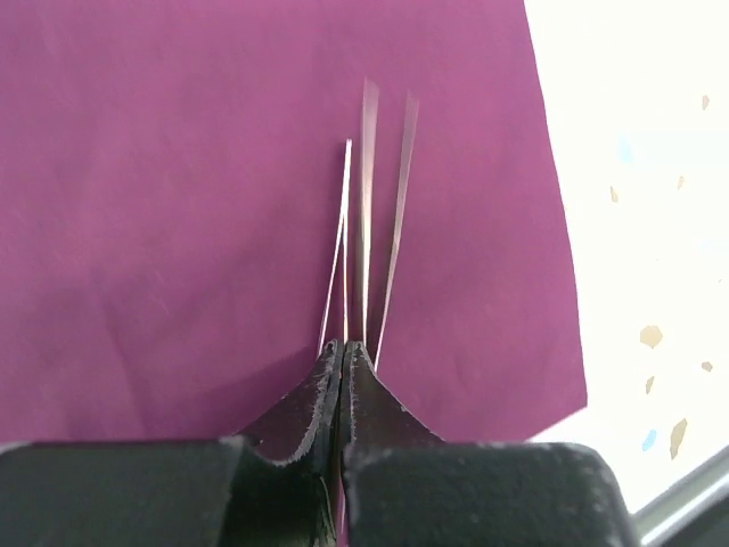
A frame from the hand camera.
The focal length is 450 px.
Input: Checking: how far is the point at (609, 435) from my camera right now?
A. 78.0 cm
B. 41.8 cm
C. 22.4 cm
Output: C.
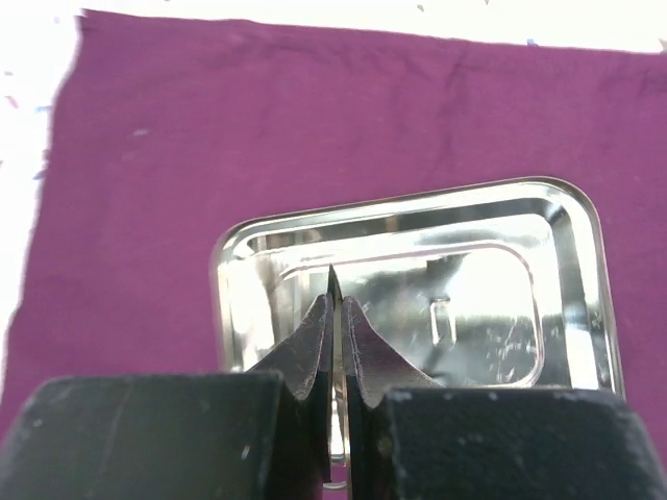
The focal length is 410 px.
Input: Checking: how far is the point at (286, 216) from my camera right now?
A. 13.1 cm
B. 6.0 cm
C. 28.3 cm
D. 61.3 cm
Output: C.
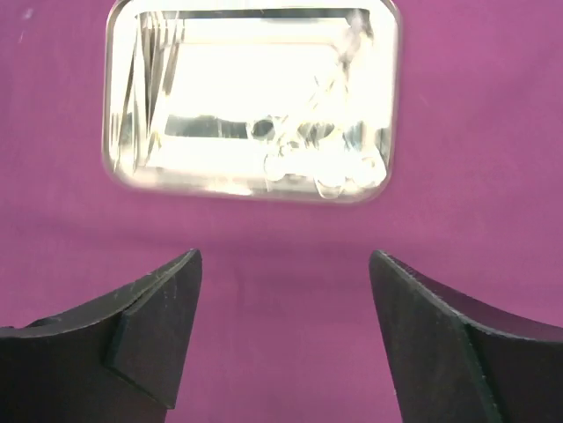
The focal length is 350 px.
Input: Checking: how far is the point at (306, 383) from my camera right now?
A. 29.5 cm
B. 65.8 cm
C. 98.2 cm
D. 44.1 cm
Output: A.
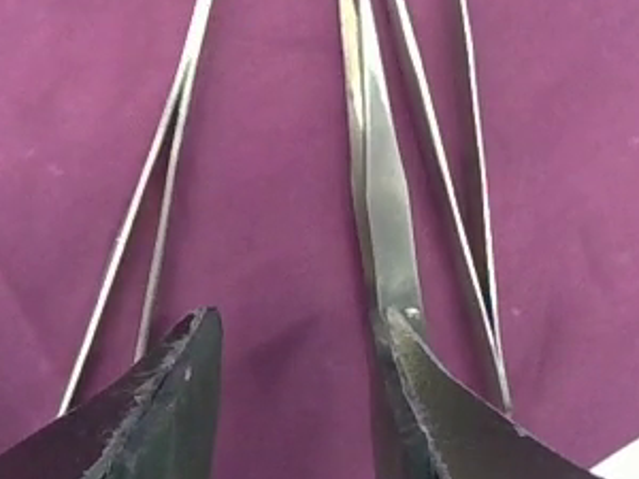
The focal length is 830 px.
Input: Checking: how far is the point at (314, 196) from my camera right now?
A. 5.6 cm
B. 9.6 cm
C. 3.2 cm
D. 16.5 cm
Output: D.
